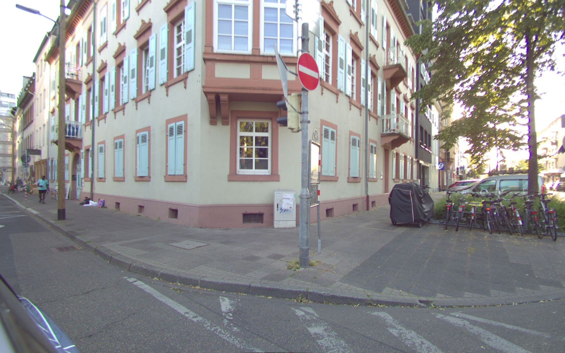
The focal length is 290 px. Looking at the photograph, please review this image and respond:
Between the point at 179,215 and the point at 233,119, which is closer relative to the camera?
the point at 233,119

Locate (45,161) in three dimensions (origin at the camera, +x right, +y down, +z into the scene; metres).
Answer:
(-21.57, -1.21, 27.17)

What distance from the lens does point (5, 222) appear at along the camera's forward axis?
10445 millimetres

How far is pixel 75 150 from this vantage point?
18825 mm

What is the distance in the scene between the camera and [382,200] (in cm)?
1519

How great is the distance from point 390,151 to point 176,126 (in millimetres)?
12105

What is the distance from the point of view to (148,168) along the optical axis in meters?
10.7

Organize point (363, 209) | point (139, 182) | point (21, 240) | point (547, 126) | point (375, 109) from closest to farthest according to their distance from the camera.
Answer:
point (21, 240), point (139, 182), point (363, 209), point (375, 109), point (547, 126)

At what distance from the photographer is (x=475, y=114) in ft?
36.7

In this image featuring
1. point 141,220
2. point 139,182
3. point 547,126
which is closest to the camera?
point 141,220

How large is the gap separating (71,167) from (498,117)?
2446 centimetres

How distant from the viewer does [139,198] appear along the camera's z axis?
37.1 feet

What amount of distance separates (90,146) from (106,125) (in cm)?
307

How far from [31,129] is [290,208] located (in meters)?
39.5

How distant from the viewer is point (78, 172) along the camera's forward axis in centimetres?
1924

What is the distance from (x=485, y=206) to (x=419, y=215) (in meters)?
2.19

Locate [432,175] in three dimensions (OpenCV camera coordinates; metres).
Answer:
(16.90, -0.05, 32.13)

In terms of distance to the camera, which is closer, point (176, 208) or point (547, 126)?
point (176, 208)

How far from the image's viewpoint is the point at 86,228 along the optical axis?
8.62m

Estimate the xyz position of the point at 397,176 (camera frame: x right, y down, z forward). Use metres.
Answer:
(7.61, 0.04, 18.67)

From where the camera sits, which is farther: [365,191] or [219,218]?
[365,191]

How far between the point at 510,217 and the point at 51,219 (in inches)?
579

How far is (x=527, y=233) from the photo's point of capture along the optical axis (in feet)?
24.8
